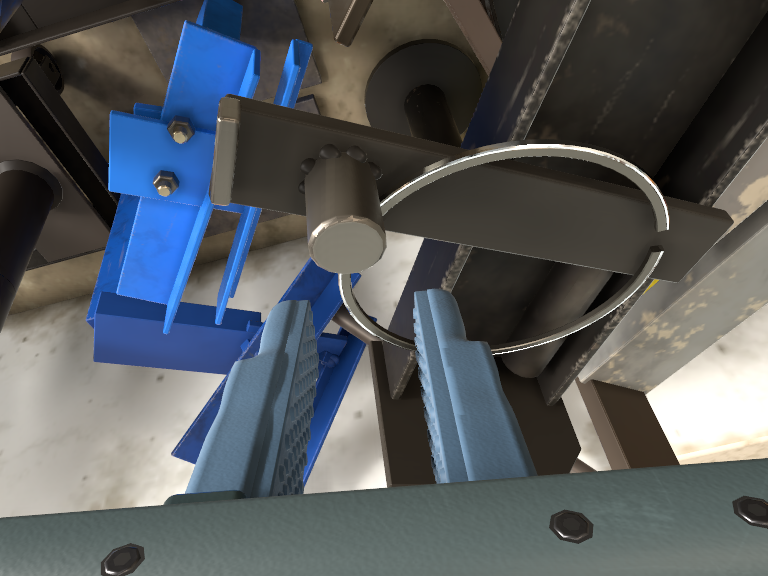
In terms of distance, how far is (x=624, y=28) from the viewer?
20.6 cm

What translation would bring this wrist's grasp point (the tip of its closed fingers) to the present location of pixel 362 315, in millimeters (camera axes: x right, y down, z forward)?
(-3, 0, 77)

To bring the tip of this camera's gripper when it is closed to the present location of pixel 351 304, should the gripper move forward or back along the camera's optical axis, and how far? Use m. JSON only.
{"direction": "forward", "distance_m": 0.071}

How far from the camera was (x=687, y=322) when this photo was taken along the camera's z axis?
1.177 ft

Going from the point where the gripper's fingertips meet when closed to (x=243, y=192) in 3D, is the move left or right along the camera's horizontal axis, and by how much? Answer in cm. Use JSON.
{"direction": "left", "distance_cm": 3.9}

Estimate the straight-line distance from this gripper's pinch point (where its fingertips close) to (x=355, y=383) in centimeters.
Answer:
59.2

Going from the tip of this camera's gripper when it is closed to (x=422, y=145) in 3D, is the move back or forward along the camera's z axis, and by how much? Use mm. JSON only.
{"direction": "forward", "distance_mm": 24}

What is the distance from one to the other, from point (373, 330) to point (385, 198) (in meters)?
0.075

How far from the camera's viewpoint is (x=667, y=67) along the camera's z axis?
0.219 metres

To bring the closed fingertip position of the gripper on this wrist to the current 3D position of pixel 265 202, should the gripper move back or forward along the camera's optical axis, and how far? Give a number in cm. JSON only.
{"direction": "forward", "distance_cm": 2.8}

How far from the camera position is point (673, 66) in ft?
0.718

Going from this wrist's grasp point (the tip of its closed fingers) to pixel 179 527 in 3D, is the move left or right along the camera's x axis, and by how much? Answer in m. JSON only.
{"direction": "left", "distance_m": 0.019}

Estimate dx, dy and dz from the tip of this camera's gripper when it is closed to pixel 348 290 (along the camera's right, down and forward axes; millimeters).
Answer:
(-8, -10, 63)

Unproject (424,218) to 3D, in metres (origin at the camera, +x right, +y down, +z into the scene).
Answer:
(0.014, -0.024, 0.205)

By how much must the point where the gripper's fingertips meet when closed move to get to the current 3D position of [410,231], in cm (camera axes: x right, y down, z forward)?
(1.4, -3.0, 4.5)

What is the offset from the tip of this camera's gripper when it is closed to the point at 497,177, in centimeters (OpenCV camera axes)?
(4.2, -4.6, 3.3)

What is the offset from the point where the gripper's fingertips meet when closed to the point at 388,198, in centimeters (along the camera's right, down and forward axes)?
(0.7, -3.9, 2.7)

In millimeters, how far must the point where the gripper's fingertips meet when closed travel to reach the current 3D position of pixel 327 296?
447
